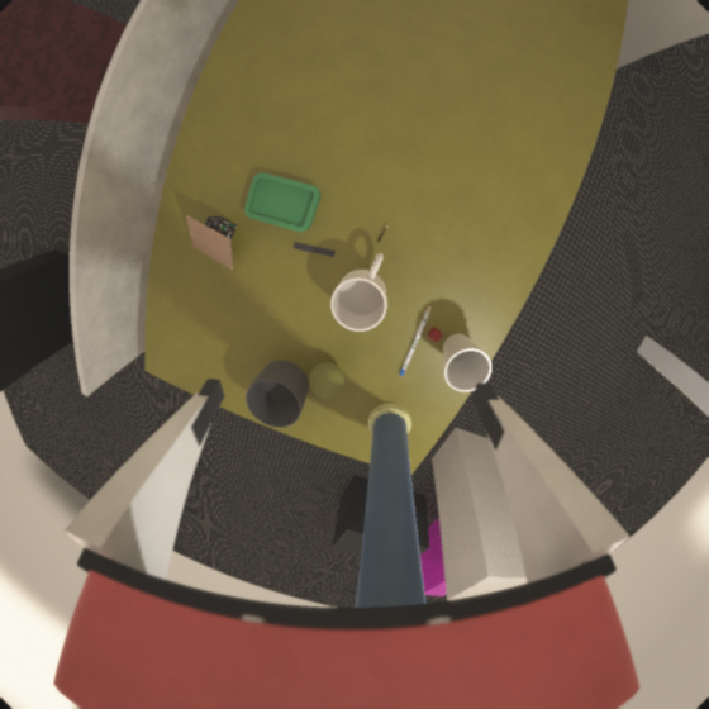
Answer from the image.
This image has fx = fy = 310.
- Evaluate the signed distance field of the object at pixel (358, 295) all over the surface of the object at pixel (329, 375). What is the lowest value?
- 9.5 centimetres
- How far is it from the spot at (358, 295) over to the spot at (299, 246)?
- 13.3 centimetres
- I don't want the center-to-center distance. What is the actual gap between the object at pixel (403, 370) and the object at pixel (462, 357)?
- 4.7 centimetres
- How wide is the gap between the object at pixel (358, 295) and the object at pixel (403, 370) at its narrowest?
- 7.3 centimetres
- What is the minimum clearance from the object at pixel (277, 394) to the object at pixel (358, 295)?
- 14.9 centimetres
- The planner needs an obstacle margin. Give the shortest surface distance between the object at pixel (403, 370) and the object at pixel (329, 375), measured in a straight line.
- 10.5 centimetres
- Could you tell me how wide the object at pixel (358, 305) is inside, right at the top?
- 7.8 centimetres
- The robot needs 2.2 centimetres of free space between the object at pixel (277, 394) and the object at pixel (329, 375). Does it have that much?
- no
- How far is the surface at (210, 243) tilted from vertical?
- 47 deg
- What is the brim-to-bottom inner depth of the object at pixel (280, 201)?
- 0.9 centimetres
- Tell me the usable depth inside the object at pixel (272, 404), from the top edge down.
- 7.5 centimetres
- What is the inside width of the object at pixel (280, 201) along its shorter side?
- 6.4 centimetres
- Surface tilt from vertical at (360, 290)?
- 90 deg
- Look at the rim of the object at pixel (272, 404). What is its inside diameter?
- 10.5 centimetres
